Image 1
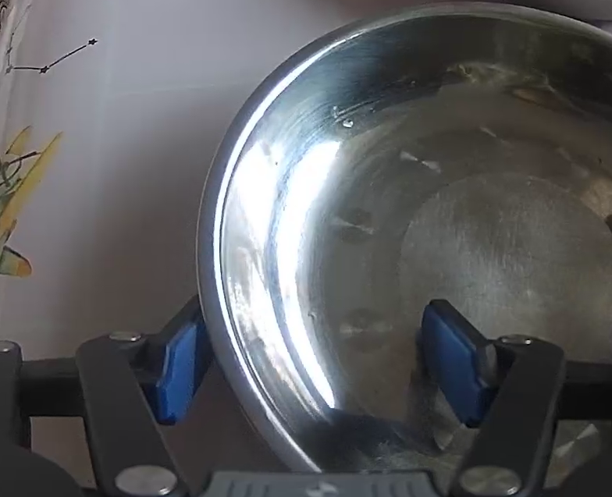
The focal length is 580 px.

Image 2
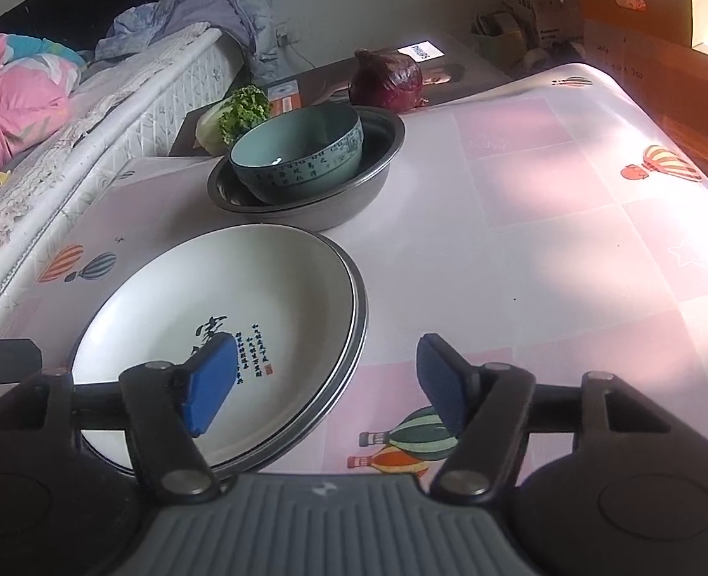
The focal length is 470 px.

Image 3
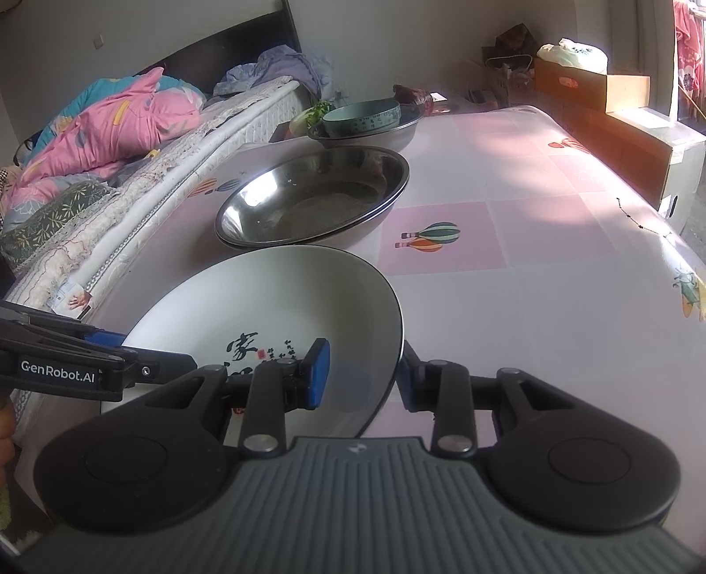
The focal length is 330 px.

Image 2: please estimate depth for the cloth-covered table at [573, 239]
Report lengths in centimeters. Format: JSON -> {"answer_cm": 29}
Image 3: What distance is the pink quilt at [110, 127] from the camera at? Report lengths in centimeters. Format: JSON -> {"answer_cm": 66}
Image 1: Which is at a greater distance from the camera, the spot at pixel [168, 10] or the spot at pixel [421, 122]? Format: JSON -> {"answer": "spot at pixel [168, 10]"}
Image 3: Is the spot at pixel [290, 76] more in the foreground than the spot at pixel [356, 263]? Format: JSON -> {"answer": false}
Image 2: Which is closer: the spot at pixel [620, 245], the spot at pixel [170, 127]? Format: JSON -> {"answer": "spot at pixel [620, 245]"}
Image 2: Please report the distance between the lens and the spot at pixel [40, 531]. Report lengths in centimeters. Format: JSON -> {"answer_cm": 4}
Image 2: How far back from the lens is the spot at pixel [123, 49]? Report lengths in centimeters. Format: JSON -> {"answer_cm": 116}
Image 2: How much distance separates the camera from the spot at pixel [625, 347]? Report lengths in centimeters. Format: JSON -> {"answer_cm": 22}
